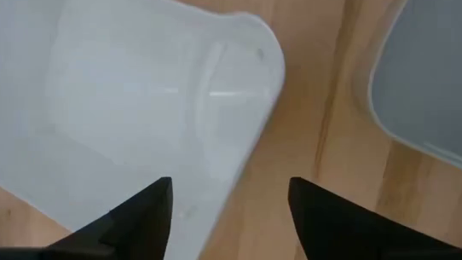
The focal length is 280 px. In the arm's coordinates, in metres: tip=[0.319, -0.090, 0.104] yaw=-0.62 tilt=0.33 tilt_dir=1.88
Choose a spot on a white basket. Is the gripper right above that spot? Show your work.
White basket: at (137, 98)
Going straight down, the gripper lands at: (259, 146)
Offset right in the picture ≈ -0.103 m
Offset up in the picture ≈ 0.038 m
Picture right, in the arm's axes = (cos(yaw), sin(yaw)) = (cos(-0.62), sin(-0.62)) = (0.814, -0.581)
Picture up, in the arm's axes = (-sin(yaw), cos(yaw)) = (0.581, 0.814)
Move = offset right · picture right + offset up · picture up = -0.103 · (0.814, -0.581) + 0.038 · (0.581, 0.814) = (-0.062, 0.091) m
Target = tip + move = (0.319, -0.090) + (-0.062, 0.091) = (0.257, 0.001) m
Length of the move = √((-0.062)² + 0.091²) = 0.110 m
Lined up (within 0.02 m)? 0.110 ≥ 0.02, so no
